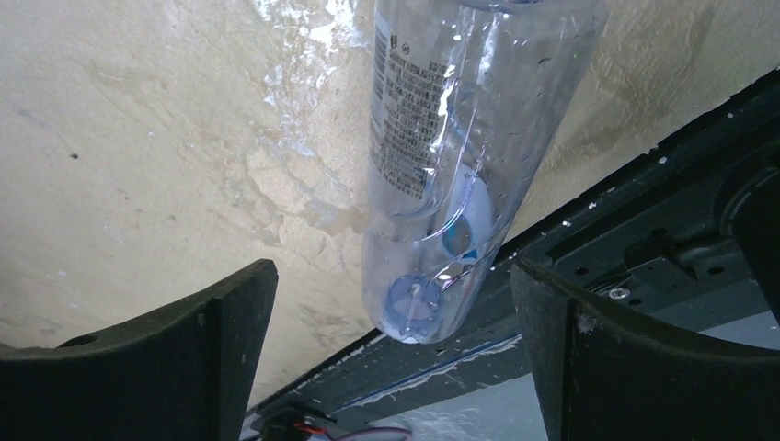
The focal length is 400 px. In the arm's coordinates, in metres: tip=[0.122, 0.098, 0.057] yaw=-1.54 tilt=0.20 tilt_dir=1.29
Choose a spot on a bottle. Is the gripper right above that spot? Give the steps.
Bottle: at (480, 60)
Spot straight below the gripper: (393, 266)
Error right in the picture ≈ 0.021 m
Error up in the picture ≈ 0.083 m
Picture right, in the arm's axes = (cos(yaw), sin(yaw)) = (cos(-1.54), sin(-1.54)) = (0.031, -1.000)
Picture up, in the arm's axes = (-sin(yaw), cos(yaw)) = (1.000, 0.031)
Move = error right × picture right + error up × picture up = 0.021 × (0.031, -1.000) + 0.083 × (1.000, 0.031) = (0.084, -0.018) m
Goal = tip + move = (0.122, 0.098) + (0.084, -0.018) = (0.206, 0.080) m
Distance to move = √(0.084² + (-0.018)²) = 0.086 m
Lined up (within 0.02 m)? 0.086 ≥ 0.02, so no
